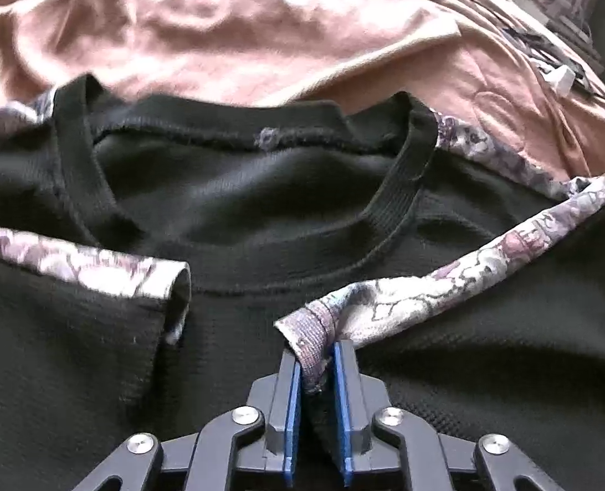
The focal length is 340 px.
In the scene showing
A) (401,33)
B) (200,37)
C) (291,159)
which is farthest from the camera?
(401,33)

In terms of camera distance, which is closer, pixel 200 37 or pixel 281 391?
pixel 281 391

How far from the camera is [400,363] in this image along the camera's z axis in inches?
4.80

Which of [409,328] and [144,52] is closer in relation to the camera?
[409,328]

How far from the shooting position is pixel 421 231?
0.153m

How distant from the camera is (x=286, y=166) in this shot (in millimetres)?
148

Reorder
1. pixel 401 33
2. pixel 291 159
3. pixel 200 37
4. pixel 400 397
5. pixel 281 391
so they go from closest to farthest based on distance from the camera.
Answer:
pixel 281 391, pixel 400 397, pixel 291 159, pixel 200 37, pixel 401 33

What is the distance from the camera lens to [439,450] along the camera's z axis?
0.062 meters

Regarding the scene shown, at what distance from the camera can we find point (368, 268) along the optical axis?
0.139 m

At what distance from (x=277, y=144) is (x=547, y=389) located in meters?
0.174

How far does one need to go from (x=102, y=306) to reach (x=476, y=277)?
15.2cm

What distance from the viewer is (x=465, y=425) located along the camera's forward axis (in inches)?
4.27

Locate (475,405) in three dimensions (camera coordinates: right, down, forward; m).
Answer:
(0.070, 0.065, 0.115)

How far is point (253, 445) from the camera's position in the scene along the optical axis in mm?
71

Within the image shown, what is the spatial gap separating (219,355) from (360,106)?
0.145 metres

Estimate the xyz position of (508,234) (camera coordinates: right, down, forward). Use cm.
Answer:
(10.5, -0.6, 15.1)

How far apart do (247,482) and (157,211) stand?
10.5cm

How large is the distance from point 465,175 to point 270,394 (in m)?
0.155

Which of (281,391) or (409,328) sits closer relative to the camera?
(281,391)

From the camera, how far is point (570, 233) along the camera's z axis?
0.161m

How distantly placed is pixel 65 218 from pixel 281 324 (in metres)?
0.100

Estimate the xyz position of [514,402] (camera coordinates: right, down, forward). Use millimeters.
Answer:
(93, 68, 117)

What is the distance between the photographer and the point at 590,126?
0.218 meters
